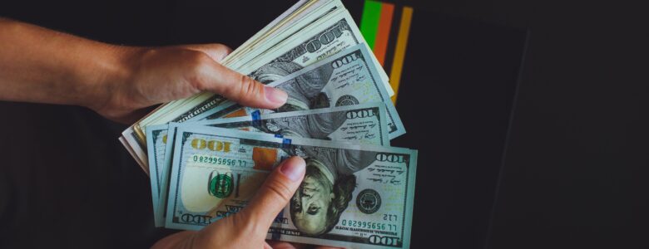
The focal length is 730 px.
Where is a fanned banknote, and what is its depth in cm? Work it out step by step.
Position in the image: (270, 68)
Edge pixels: (127, 140), (354, 26)
Apparent size = sqrt((354 - 127)^2 + (140 - 26)^2) = 254 px
Real size ≈ 15.5 cm
Depth = focal length * real size / apparent size = 730 * 15.5 / 254 = 44.5 cm
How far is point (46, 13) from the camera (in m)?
0.547
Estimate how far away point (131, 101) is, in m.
0.438
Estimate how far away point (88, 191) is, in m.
0.450
